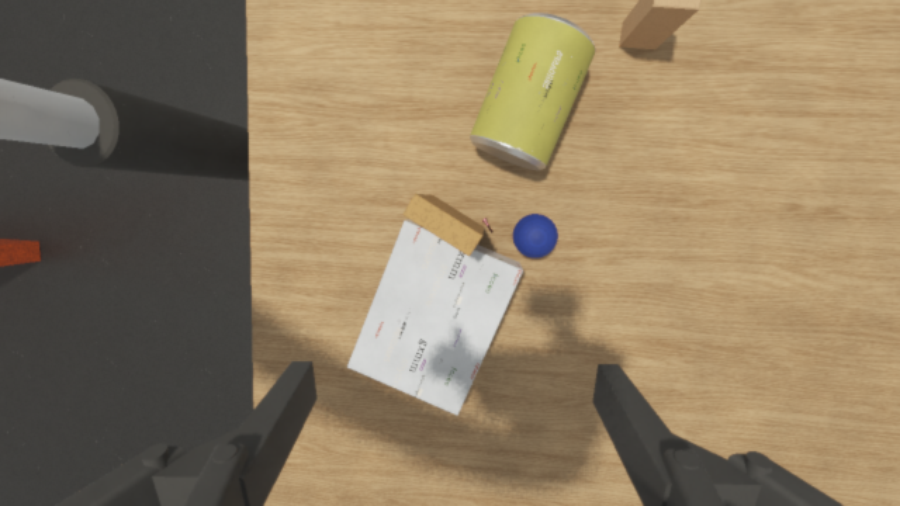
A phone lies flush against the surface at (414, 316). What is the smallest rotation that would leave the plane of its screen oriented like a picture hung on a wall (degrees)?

90 degrees.

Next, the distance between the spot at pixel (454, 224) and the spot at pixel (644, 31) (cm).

23.3 centimeters.

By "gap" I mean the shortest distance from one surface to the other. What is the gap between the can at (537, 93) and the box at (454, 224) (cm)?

6.1 centimeters.

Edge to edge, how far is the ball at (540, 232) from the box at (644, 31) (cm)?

17.1 centimeters.

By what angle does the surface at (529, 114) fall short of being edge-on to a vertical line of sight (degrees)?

82 degrees.

